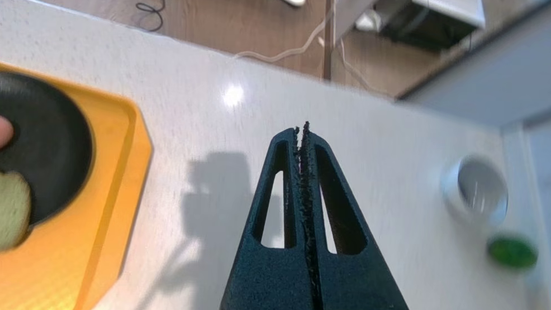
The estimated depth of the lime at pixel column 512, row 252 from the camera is 616 mm.
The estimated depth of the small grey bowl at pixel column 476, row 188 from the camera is 656 mm.
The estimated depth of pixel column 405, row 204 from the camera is 626 mm.
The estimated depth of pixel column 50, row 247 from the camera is 413 mm.
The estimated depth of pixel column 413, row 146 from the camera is 663 mm.
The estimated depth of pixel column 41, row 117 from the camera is 432 mm.
